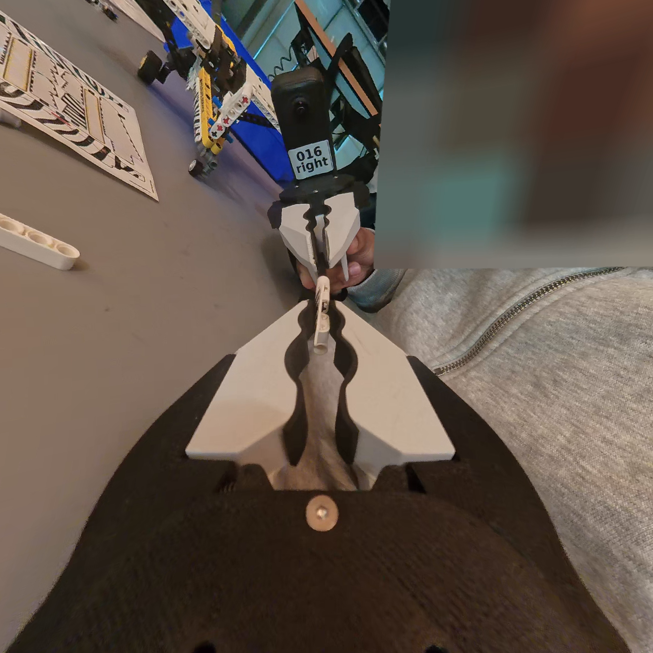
Q1. In terms of distance from the camera, does the spot at <12, 366> exceed the grey table near <123, 335>? Yes or no?
A1. no

Q2. Can you tell how much farther the camera is from the sticker sheet near <70, 116> than from the white beam near <38, 244> (millimetres)? Roughly is fine.
A2. 66

Q3. which is nearer, the blue bin near <263, 141> or the grey zip sweatshirt near <512, 388>
A3. grey zip sweatshirt

Q4. The small white Lego connector near <322, 319>: less than 60 mm from camera? Yes or no?
A4. no

Q5. Estimate the distance between the camera and the spot at <56, 277>. Use millimetres. Roughly is fine.
A5. 107

